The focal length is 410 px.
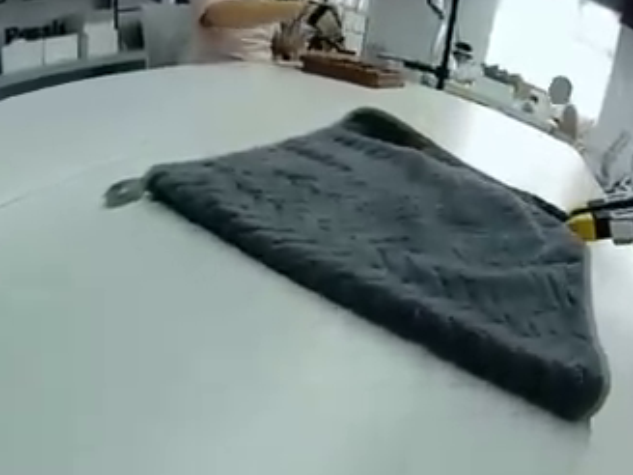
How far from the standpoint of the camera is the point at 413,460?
0.462 ft

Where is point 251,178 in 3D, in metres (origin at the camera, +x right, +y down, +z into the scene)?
(-0.049, -0.047, 0.314)

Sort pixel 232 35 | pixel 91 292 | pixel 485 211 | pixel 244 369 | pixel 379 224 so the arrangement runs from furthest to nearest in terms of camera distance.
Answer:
1. pixel 232 35
2. pixel 485 211
3. pixel 379 224
4. pixel 91 292
5. pixel 244 369

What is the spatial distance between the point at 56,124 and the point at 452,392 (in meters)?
0.568

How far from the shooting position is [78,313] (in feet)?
0.573

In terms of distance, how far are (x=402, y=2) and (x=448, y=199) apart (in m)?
5.526

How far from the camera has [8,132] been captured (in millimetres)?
443

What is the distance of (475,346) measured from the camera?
190 millimetres

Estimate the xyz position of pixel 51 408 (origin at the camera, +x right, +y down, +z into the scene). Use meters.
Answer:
(-0.105, 0.064, 0.125)

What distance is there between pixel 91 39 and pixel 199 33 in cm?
124.3

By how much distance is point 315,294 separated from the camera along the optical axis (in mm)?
223

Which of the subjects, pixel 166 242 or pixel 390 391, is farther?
pixel 166 242

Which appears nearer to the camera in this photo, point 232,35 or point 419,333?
point 419,333

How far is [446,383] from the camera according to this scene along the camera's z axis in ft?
0.597

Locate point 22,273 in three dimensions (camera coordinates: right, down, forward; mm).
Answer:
(-170, 13, 193)

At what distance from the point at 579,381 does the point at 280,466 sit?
0.518 ft

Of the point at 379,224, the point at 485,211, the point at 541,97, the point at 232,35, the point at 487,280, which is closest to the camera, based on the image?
the point at 487,280

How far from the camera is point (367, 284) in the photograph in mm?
215

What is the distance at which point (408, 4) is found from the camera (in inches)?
187.41

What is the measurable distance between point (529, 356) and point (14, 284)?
0.284 m

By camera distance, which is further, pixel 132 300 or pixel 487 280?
pixel 487 280

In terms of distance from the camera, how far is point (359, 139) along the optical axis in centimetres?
46.4

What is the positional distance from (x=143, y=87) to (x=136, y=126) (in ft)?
1.100
